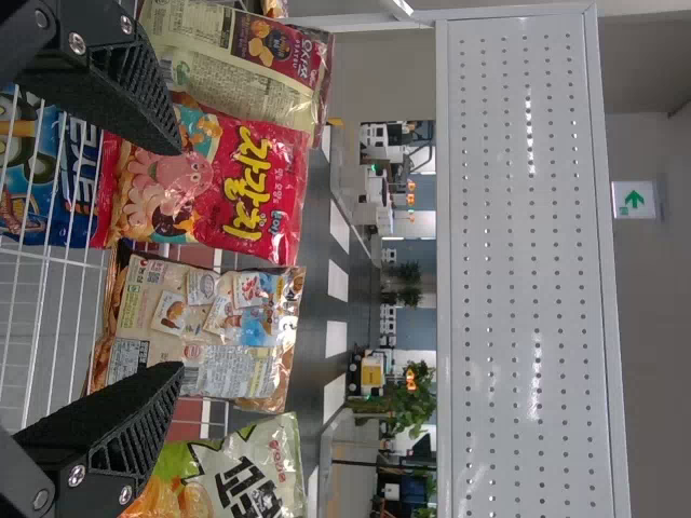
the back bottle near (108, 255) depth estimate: Not visible
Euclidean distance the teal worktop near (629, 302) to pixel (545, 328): Not in this picture
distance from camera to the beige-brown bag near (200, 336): 44.4 centimetres
